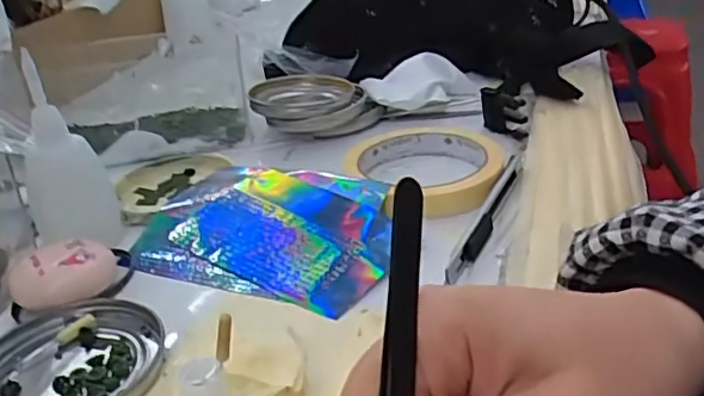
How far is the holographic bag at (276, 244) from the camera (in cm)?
37.0
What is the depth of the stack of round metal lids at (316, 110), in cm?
51.7
